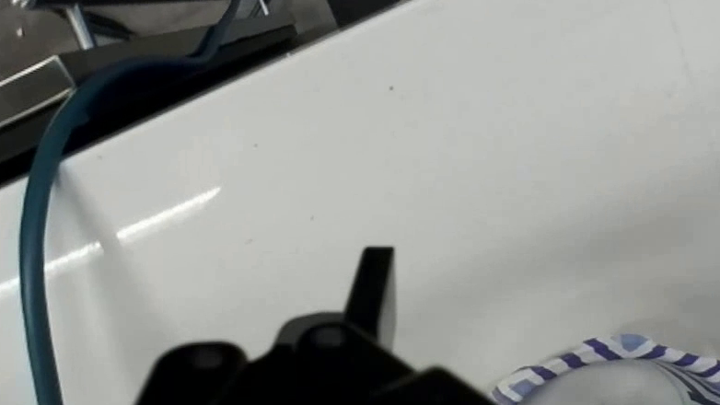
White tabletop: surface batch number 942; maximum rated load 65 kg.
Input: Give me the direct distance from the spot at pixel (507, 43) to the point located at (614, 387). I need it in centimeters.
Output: 17.7 centimeters
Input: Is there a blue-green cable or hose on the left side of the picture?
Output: Yes, a blue-green cable or hose runs down the left side.
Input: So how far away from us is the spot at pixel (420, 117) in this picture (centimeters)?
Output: 29.1 centimeters
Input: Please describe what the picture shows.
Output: The picture shows a glossy white surface with a black gripper at the bottom edge, a curved blue-green cable on the left, and an object with a blue-and-white patterned rim in the lower right corner.
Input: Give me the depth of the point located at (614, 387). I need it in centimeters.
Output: 32.3 centimeters
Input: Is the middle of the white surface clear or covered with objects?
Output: The middle of the white surface is clear, apart from a few tiny specks.
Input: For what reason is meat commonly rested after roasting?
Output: Meat is rested so that it retains more of its juices when it is carved.
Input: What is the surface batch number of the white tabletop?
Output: Batch number 942.
